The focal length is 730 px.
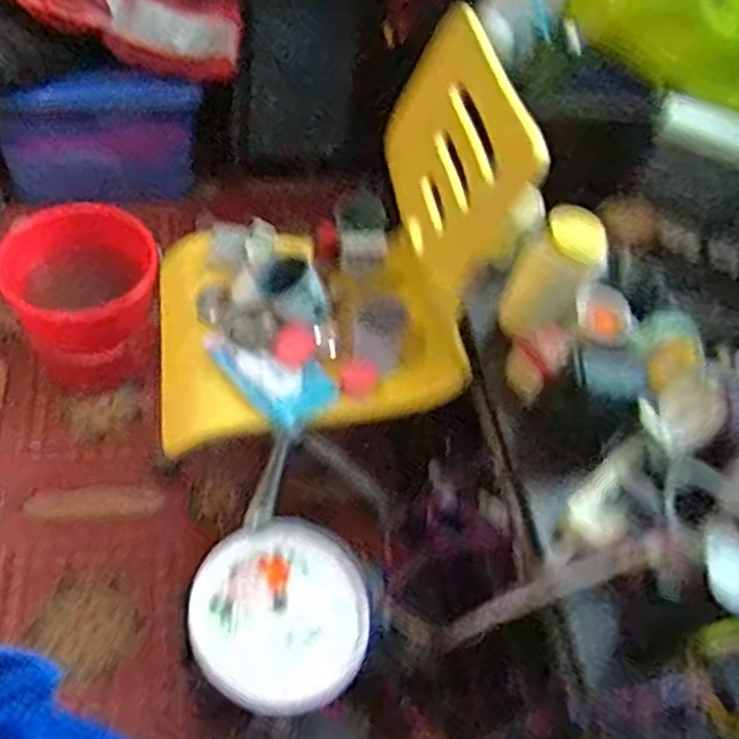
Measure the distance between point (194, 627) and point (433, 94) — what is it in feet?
2.717

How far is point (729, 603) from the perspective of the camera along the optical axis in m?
0.778

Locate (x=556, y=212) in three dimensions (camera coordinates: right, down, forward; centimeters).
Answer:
(26.9, -23.2, 111.5)

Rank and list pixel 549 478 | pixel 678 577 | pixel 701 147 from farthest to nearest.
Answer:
pixel 701 147, pixel 549 478, pixel 678 577

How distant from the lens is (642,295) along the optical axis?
3.879ft

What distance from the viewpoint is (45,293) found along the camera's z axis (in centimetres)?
158.2

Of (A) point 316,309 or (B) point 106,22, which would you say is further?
(B) point 106,22

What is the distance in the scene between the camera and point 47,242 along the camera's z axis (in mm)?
1553

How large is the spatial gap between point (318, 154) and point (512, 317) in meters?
1.151

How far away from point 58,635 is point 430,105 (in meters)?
1.156

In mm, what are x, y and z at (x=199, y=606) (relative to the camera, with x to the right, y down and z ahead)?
(-245, 337, 1029)

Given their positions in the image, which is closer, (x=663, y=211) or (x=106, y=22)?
(x=663, y=211)

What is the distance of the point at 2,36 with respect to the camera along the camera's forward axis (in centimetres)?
174.2

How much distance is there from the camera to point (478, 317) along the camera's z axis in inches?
48.15

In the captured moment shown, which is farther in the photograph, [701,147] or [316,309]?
[701,147]

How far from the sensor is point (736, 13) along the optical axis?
1139 mm

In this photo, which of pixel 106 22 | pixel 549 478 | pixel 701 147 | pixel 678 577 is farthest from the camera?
pixel 106 22

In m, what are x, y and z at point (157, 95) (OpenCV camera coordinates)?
(-0.604, -0.777, 1.983)

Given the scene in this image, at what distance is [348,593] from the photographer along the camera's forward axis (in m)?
1.076

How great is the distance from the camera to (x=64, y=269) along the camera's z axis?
61.85 inches

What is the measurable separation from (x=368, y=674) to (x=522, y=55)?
1075 millimetres

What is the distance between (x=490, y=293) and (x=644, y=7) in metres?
0.505

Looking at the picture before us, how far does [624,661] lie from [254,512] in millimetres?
709
